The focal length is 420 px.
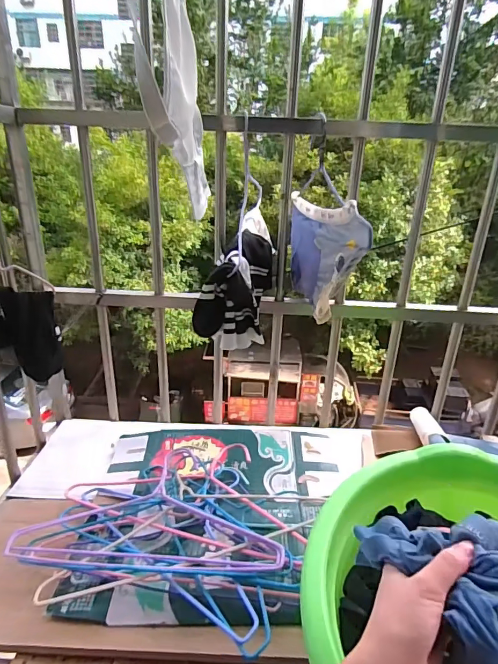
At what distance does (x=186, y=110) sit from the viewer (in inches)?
16.26

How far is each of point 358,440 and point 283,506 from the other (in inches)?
9.87

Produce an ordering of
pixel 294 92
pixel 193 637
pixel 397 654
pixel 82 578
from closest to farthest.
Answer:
pixel 397 654 → pixel 193 637 → pixel 82 578 → pixel 294 92

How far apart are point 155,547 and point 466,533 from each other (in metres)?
0.453

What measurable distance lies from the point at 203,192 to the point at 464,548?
442 mm

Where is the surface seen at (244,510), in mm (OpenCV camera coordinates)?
(-6, 274, 649)

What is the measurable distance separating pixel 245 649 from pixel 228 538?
0.178 m

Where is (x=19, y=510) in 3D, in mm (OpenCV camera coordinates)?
(-380, 296, 697)

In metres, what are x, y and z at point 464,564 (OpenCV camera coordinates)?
(0.158, 0.170, 0.308)

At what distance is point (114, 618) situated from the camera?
0.540m

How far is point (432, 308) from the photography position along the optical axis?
0.817 m

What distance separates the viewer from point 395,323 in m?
0.835

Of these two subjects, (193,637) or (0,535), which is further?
(0,535)

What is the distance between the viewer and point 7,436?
0.745 meters

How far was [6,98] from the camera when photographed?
675 mm

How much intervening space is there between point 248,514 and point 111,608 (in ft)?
0.712

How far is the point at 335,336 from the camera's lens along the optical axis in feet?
2.743

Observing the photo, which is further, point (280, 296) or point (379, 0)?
point (280, 296)

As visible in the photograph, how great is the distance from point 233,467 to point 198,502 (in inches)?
3.79

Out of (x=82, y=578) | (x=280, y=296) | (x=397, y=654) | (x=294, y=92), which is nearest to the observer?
(x=397, y=654)

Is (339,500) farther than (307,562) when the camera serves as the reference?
Yes

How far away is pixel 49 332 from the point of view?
2.128ft

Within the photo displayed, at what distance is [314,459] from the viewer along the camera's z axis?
0.785 metres
